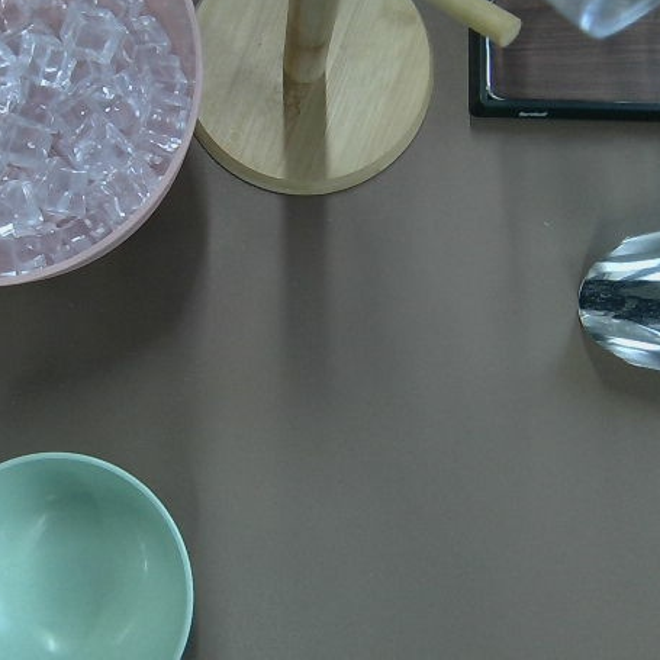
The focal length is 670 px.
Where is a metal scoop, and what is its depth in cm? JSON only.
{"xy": [644, 298], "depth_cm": 36.7}
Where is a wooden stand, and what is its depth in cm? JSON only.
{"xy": [311, 95], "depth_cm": 39.3}
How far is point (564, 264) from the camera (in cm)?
39.0
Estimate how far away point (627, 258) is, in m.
0.37
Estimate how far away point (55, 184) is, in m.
0.34
